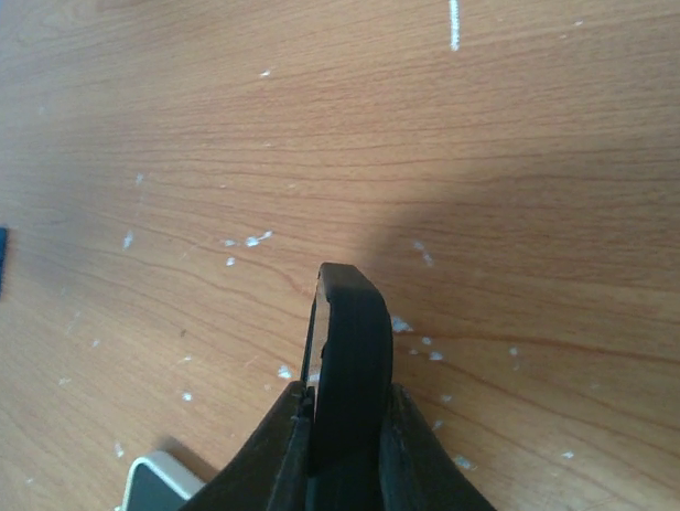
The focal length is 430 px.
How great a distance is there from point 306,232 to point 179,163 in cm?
10.6

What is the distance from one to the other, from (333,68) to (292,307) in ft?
0.324

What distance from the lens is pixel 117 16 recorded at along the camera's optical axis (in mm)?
308

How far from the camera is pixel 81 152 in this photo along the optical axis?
1.050 ft

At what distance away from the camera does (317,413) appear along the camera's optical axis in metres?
0.076

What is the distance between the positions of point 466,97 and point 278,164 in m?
0.085

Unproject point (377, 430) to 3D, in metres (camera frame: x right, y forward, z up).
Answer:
(0.007, 0.078, -0.032)

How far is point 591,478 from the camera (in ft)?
0.355

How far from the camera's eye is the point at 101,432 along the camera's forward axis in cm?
25.8

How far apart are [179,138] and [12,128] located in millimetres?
312

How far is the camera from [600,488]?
107mm

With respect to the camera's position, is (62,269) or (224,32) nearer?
(224,32)

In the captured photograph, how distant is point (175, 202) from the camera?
0.235m

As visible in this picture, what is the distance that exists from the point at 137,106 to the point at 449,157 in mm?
222

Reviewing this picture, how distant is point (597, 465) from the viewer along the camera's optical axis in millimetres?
108

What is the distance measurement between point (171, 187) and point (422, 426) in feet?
0.690

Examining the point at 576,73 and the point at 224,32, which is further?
the point at 224,32

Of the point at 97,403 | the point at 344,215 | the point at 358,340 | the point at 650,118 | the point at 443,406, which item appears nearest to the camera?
the point at 358,340

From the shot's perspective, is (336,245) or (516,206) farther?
(336,245)

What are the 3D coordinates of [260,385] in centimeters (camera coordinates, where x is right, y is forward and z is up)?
(-3.3, 18.2, -5.5)

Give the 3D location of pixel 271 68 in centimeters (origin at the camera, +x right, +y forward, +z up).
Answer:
(-3.2, 19.9, 8.6)

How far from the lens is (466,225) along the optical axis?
0.443 ft

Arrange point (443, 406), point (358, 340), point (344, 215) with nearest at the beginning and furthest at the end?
point (358, 340) → point (443, 406) → point (344, 215)
